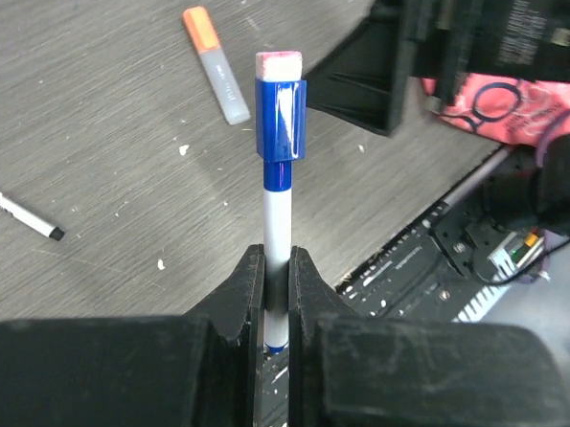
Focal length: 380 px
**Question:** Point (287, 245) or point (492, 334), farther from camera?
A. point (492, 334)
B. point (287, 245)
**Answer:** B

**Question:** How far back from the lens is point (63, 116)?
A. 5.9 inches
B. 8.6 inches
C. 12.5 inches
**Answer:** C

**Question:** What depth does the camera see point (239, 213) at?
A. 9.0 inches
B. 21.5 inches
C. 13.9 inches
**Answer:** C

